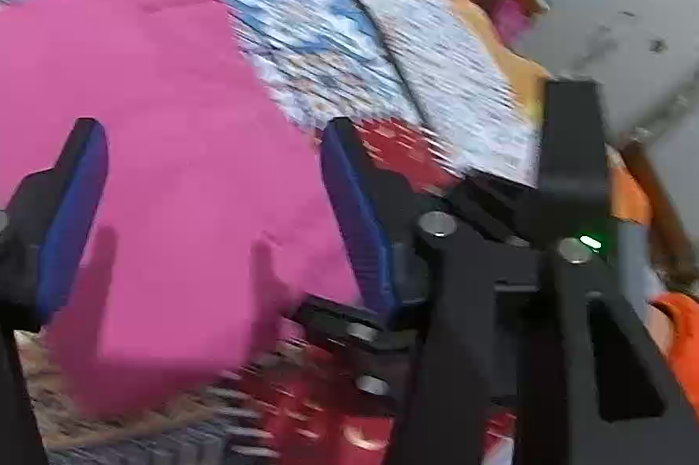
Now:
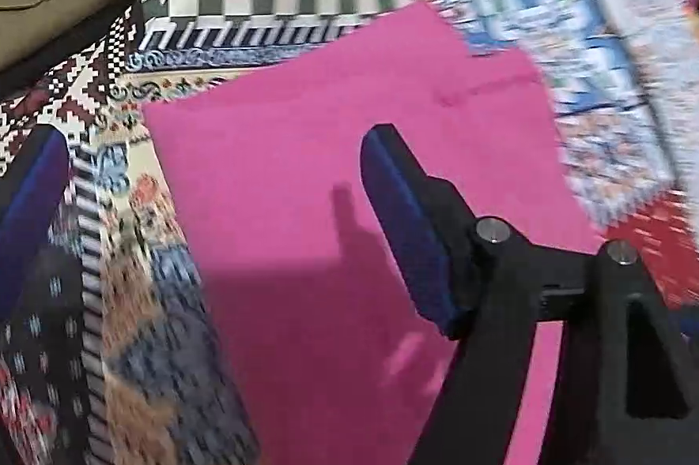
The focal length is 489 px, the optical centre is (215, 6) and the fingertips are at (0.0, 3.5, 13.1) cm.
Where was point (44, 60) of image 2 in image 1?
out of view
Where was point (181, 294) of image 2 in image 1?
out of view
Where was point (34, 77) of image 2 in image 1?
out of view
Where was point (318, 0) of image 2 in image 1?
out of view
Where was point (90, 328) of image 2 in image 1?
out of view
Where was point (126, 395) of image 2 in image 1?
out of view
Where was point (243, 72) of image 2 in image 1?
[21, 0]
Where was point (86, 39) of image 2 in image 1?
out of view
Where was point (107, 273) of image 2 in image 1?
out of view
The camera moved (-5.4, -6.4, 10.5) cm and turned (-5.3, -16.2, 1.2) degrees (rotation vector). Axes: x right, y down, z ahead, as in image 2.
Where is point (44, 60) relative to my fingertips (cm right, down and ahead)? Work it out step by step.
In image 1: out of view, so can't triangulate
Estimated depth ≈ 31.5 cm
Right of the camera ≈ -11.5 cm
Down from the camera ≈ 3.6 cm
Offset = (right, down, depth) - fingertips = (-11.5, 3.6, 31.5) - (0.0, 3.5, 13.1) = (-11.5, 0.1, 18.4) cm
Between the fingers? no
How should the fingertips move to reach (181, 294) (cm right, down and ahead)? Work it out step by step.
In image 1: out of view, so can't triangulate
Estimated depth ≈ 17.2 cm
Right of the camera ≈ -1.4 cm
Down from the camera ≈ 11.6 cm
Offset = (right, down, depth) - fingertips = (-1.4, 11.6, 17.2) - (0.0, 3.5, 13.1) = (-1.4, 8.1, 4.1) cm
Between the fingers? no
